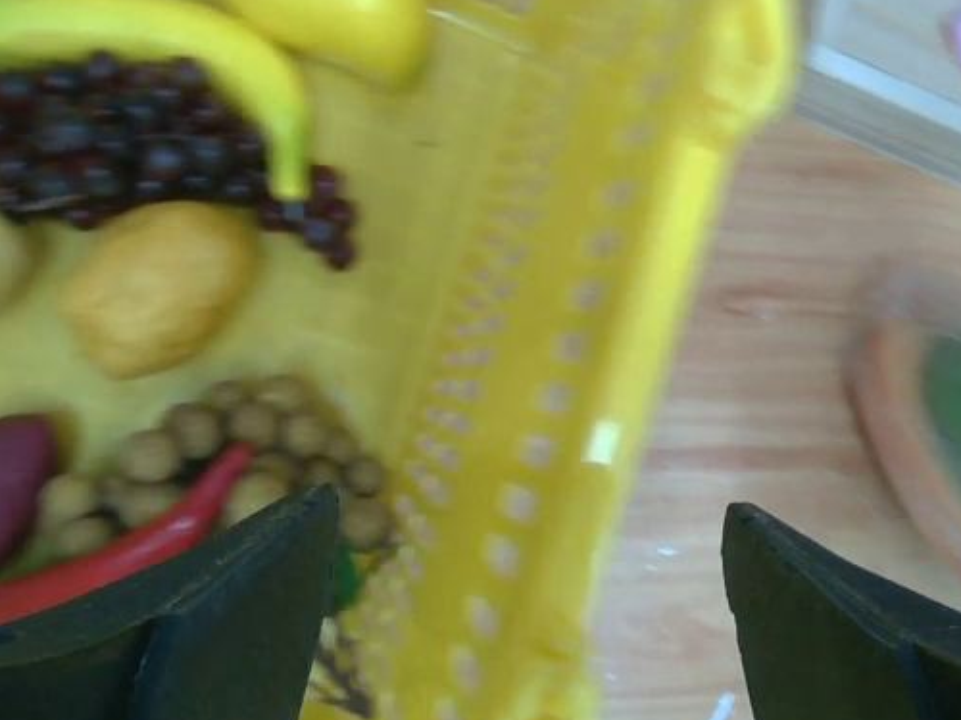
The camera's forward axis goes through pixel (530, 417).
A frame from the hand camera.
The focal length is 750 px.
Give the coordinates of the banana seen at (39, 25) relative to where the fingertips meet when the gripper is closed, in centimeters, camera axes x right, y down, z forward.
(-21.4, -19.0, 17.4)

